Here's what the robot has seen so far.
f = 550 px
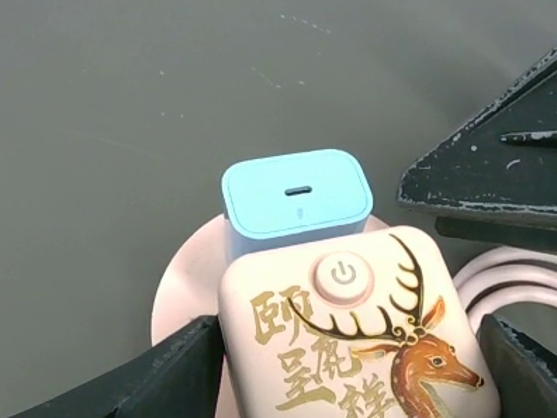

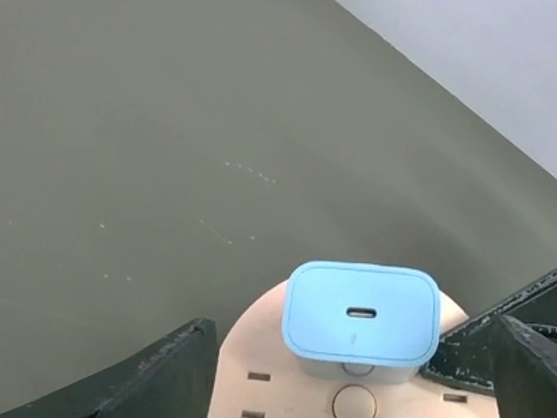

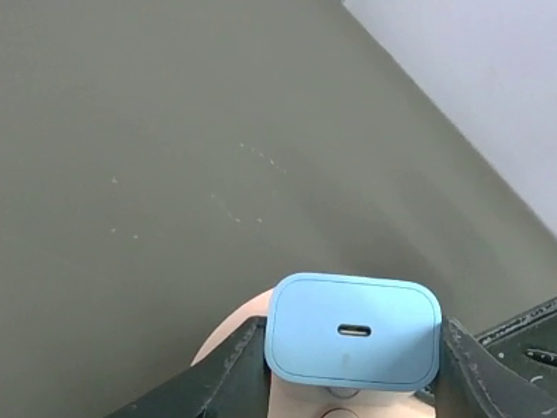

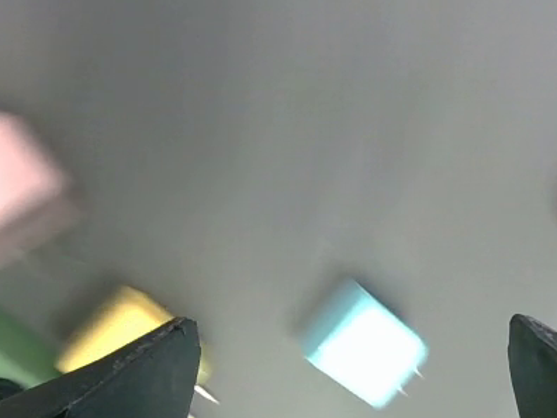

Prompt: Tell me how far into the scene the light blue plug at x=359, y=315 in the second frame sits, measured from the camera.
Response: 14.9 centimeters.

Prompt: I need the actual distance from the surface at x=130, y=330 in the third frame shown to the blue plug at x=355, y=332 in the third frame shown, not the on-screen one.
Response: 10.3 centimeters.

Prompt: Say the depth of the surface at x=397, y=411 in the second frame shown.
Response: 16.3 centimeters.

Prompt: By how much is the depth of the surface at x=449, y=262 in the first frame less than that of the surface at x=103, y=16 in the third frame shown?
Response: 6.9 centimeters.

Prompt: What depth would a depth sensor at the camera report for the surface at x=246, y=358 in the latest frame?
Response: 26.5 centimeters.

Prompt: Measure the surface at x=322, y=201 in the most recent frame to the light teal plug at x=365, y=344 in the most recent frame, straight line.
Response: 6.9 centimeters.

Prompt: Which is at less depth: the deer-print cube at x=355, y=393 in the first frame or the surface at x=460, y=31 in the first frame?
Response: The deer-print cube at x=355, y=393 in the first frame.

